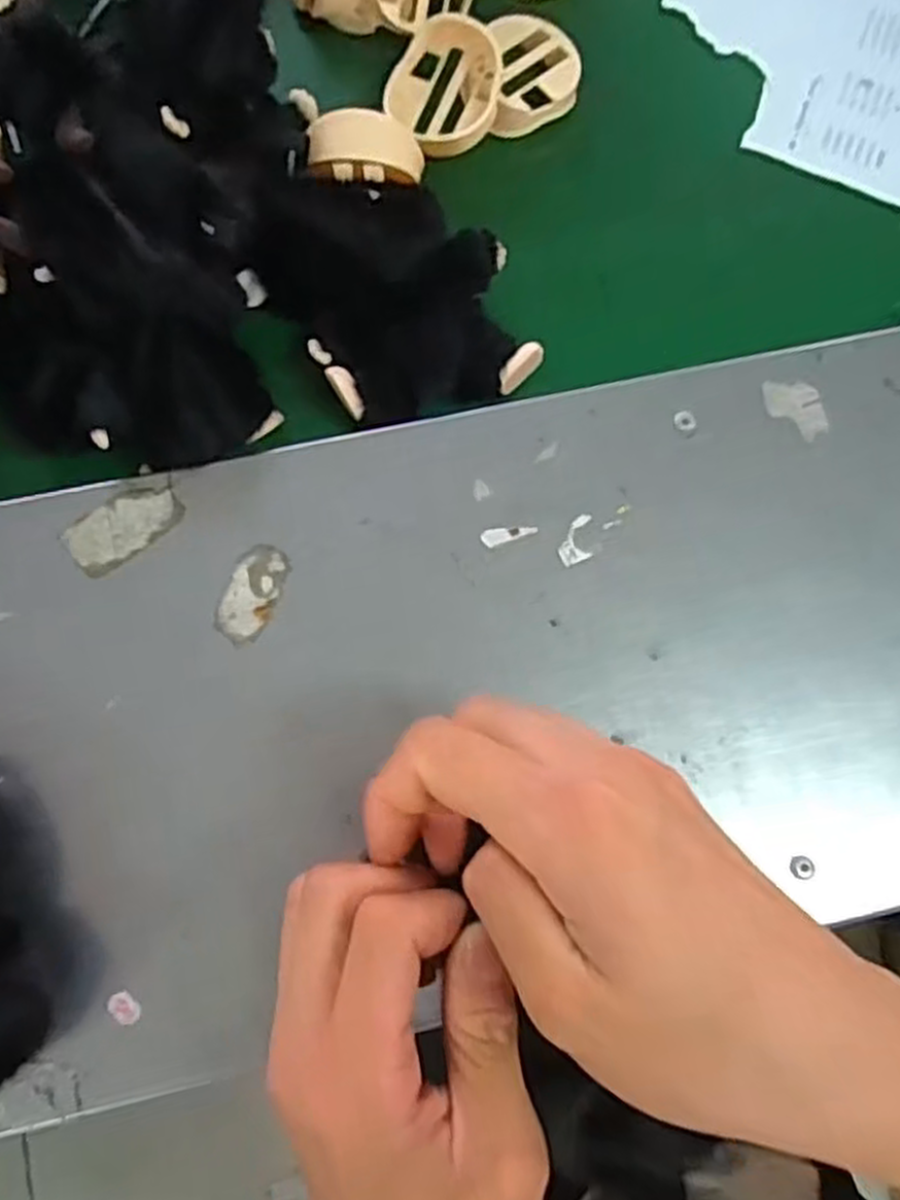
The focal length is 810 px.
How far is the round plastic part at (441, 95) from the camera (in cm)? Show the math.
Endpoints: (441, 13), (441, 159)
Real size ≈ 7.1 cm
Size in pixels = 159 − 13 = 146 px
Depth = focal length × real size / size in pixels = 810 × 7.1 / 146 = 39.4 cm
